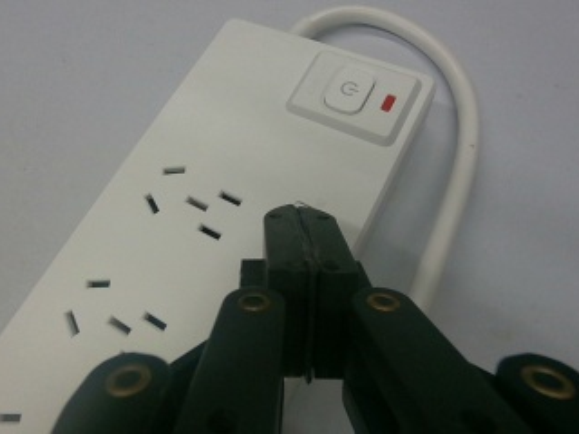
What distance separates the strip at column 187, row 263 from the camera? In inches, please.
Roughly 4.7 inches from the viewpoint.
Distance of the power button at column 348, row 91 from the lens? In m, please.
About 0.134 metres.
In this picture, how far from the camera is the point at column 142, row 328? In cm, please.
The camera is 11.4 centimetres from the point at column 142, row 328.
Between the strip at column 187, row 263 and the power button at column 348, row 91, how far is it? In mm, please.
approx 78 millimetres
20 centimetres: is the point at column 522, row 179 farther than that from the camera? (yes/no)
No.
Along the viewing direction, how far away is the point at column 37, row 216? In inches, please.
I'd estimate 6.3 inches.
